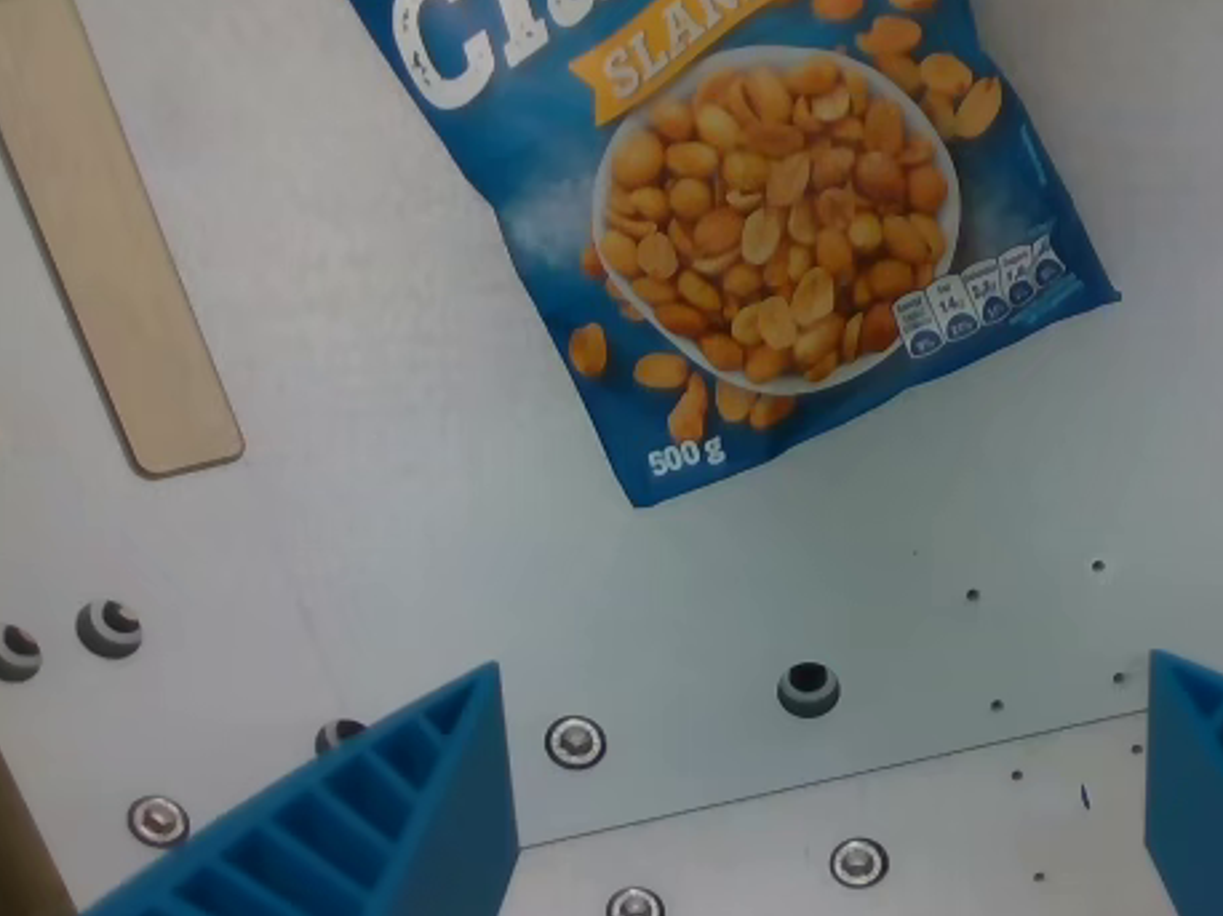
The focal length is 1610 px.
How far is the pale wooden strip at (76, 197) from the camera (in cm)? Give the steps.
True span ≈ 2.4 cm
Edges: (31, 215), (138, 174)
Apparent span = √((138 - 31)² + (215 - 174)²) = 115 px
Distance from the camera = focal length × true span / apparent span = 1610 × 2.4 / 115 = 33.6 cm
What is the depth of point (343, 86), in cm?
32.4
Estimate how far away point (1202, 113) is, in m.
0.330
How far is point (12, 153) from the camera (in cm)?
32.8
